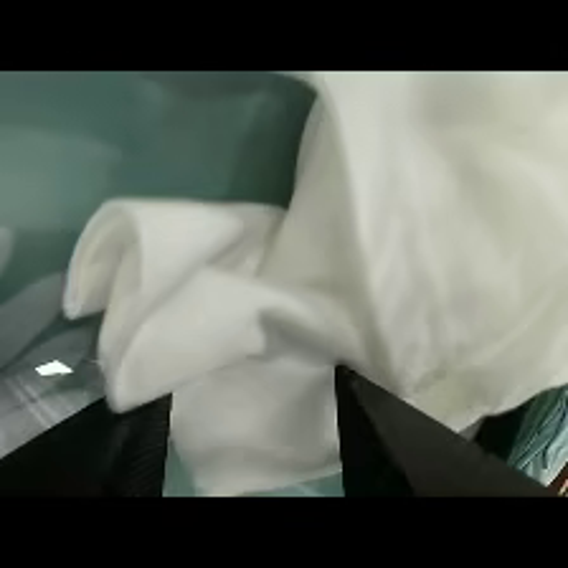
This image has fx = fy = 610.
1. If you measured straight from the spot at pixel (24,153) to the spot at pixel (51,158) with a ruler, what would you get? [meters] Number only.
0.006
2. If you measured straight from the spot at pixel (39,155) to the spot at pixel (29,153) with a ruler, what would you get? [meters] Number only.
0.002
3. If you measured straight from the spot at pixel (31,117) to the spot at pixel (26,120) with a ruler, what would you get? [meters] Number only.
0.001
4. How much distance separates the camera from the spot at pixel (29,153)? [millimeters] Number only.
128
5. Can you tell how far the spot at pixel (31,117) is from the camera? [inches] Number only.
4.9
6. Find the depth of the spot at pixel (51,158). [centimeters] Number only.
13.2
